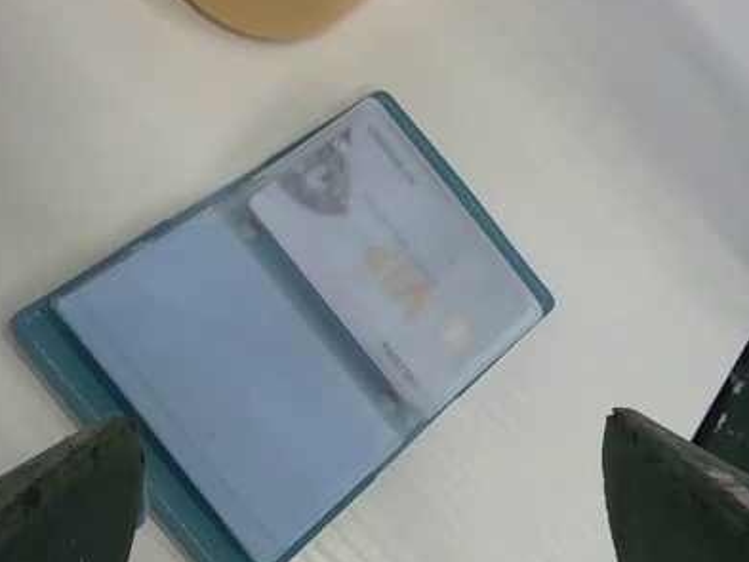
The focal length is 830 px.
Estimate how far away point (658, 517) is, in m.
0.118
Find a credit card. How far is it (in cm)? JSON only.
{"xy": [370, 225], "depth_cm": 26.9}
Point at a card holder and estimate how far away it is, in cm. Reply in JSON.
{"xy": [229, 336], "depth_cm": 24.7}
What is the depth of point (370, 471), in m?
0.254
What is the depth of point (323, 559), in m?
0.249
